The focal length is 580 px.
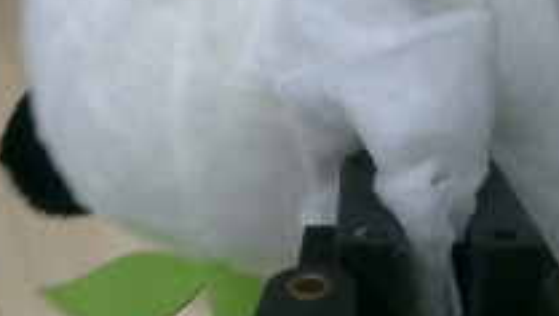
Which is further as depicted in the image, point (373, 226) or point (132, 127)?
point (132, 127)

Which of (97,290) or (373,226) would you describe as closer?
(373,226)

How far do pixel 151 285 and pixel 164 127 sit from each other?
0.107 metres

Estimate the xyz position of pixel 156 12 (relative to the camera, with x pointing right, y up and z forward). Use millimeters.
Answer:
(-20, 24, 99)

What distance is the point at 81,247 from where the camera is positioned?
8.18 inches

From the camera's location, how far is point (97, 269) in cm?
20.3

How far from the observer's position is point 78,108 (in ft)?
0.357

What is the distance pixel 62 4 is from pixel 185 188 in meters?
0.038

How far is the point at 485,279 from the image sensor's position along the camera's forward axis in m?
0.071

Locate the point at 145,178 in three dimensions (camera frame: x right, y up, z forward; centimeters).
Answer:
(-2.4, -0.4, 10.9)

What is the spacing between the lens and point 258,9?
0.093 m

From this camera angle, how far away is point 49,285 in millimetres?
205

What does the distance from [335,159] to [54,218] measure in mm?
149

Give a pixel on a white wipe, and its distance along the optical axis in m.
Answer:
(431, 97), 0.079 m

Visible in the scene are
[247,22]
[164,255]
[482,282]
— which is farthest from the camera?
[164,255]

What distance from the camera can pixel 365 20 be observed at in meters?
0.085

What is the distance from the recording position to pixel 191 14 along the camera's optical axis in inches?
3.82
